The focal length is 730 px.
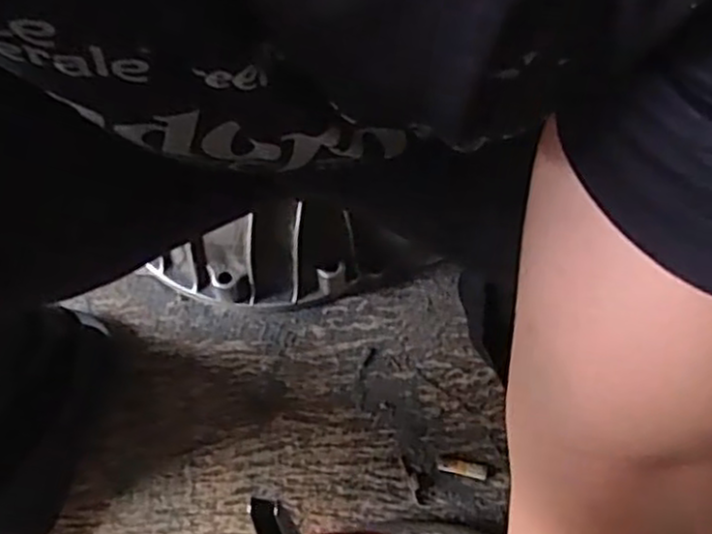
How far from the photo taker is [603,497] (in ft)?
0.883

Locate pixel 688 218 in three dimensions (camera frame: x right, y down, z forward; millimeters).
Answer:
(96, -14, 211)

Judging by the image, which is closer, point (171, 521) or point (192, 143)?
point (192, 143)

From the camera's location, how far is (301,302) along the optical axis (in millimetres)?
679

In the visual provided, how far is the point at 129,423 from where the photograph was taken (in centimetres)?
63.5

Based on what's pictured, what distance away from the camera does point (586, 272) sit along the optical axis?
0.242 meters

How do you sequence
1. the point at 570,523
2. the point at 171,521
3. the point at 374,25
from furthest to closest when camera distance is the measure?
the point at 171,521
the point at 570,523
the point at 374,25

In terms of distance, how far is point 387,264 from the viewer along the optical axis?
692 millimetres

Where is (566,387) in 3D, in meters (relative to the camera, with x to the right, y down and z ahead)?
(0.074, 0.043, 0.258)

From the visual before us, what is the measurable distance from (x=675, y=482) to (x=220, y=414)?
441 mm

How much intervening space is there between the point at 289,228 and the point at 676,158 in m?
0.439

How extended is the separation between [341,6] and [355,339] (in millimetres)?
510

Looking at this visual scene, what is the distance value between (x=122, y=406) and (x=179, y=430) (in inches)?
2.32

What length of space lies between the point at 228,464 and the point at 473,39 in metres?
0.509

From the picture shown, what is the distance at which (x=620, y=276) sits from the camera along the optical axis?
23.2 cm

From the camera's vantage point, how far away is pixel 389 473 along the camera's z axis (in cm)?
60.6

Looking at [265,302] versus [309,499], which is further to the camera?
[265,302]

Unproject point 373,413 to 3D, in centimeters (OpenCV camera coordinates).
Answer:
(1.5, 12.7, 63.2)

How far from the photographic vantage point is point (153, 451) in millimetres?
619

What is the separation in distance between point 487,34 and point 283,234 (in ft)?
1.522

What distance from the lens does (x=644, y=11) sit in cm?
16.7

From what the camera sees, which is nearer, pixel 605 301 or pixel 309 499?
pixel 605 301

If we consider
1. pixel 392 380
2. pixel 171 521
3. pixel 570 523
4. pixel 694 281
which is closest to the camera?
pixel 694 281
